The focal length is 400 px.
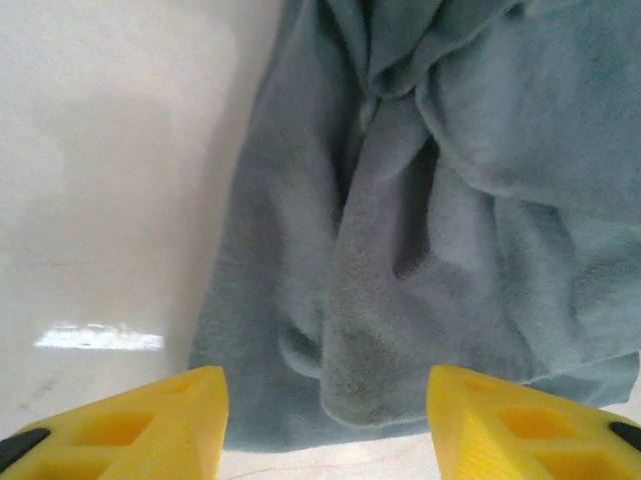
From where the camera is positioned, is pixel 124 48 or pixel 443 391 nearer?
pixel 443 391

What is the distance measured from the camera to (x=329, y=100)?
0.12 metres

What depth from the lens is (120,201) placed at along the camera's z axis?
0.387 feet

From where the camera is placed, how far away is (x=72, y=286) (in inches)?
4.64

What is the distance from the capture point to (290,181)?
12.4 cm

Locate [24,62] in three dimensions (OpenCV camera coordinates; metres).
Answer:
(-0.076, -0.046, 0.101)

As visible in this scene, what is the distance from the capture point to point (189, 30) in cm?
11.5

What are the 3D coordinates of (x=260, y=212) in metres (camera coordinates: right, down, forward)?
(-0.019, -0.009, 0.126)

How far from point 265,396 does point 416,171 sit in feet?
0.30

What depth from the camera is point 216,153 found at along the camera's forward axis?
0.13 m

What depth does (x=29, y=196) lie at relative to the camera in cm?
10.8

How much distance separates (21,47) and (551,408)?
145mm

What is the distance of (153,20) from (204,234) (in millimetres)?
65

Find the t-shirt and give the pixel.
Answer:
[422, 229]

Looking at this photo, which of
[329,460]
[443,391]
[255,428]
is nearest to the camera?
[443,391]

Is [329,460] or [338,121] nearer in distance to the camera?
[338,121]

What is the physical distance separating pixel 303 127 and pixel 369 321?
0.06 metres

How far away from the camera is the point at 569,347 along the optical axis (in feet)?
0.42
